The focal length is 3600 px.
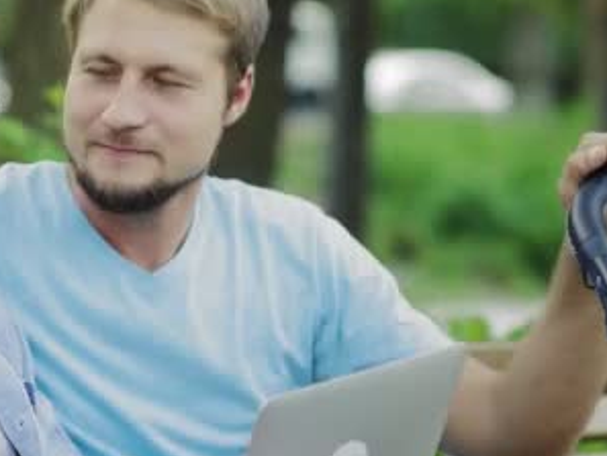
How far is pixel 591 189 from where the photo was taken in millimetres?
4766

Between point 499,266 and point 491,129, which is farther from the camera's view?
point 491,129

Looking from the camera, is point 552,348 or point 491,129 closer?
point 552,348

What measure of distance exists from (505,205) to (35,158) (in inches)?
740

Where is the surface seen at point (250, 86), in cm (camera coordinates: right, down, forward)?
(-8, -22, 568)

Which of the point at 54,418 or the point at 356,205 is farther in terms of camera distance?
the point at 356,205

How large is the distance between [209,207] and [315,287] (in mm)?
230

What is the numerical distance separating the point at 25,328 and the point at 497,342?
1369 millimetres

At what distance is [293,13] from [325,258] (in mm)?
8200

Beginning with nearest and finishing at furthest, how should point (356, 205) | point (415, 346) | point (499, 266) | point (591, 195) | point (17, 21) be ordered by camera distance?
point (591, 195) → point (415, 346) → point (17, 21) → point (356, 205) → point (499, 266)

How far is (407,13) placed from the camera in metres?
65.5

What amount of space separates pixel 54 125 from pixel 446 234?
18.9m

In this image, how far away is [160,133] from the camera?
532 cm

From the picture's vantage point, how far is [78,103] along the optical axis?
5.33 meters

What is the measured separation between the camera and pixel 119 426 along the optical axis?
5.35 m

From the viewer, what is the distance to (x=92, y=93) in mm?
5343

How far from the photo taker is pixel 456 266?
25.9 metres

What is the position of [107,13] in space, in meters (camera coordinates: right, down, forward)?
(-0.29, -0.32, 5.36)

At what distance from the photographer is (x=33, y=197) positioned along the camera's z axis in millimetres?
5527

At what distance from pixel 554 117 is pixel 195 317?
29.8 metres

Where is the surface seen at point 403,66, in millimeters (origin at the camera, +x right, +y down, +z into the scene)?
(1700, -2741, 61242)

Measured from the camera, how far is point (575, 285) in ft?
17.5

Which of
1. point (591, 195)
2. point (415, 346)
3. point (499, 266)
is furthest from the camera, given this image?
point (499, 266)
